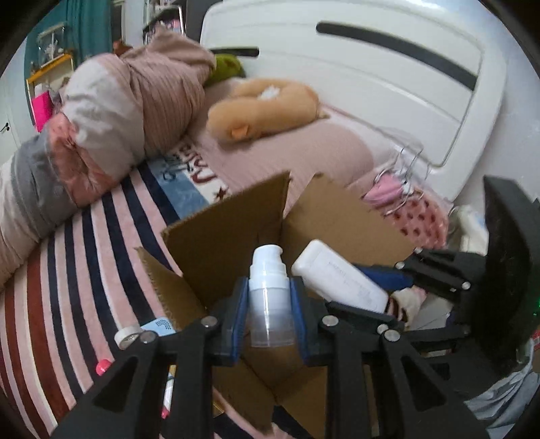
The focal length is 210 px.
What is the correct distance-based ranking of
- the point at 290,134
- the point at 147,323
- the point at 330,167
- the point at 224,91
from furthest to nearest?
the point at 224,91
the point at 290,134
the point at 330,167
the point at 147,323

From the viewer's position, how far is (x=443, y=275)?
0.117m

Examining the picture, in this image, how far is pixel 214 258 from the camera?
0.676 ft

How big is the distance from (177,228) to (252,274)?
0.072 meters

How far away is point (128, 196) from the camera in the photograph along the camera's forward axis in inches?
16.50

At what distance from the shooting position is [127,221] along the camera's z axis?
1.212ft

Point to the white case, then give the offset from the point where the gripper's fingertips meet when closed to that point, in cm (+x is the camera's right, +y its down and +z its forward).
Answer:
[338,280], offset (4.9, 0.3, 1.0)

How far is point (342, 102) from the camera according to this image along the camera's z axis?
0.541 m

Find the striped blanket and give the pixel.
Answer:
(68, 287)

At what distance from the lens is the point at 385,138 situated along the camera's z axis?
466 mm

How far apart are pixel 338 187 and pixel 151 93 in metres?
0.460

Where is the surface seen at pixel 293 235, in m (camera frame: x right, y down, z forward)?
(0.028, 0.009, 0.243)

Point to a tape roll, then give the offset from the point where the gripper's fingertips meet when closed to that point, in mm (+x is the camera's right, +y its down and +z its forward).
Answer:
(127,334), offset (-169, 91, 48)

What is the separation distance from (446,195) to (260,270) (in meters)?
0.604

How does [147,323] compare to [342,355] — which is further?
[147,323]

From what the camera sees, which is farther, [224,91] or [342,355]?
[224,91]

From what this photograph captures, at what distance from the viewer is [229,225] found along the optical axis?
0.186 m

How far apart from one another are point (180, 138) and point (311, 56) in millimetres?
522

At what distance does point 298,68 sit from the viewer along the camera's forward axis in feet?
1.894

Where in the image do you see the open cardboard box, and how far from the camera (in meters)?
(230, 233), 0.195 meters

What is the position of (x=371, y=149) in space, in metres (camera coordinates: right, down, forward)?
(0.230, -0.179, 0.405)

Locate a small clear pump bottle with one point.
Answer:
(269, 290)
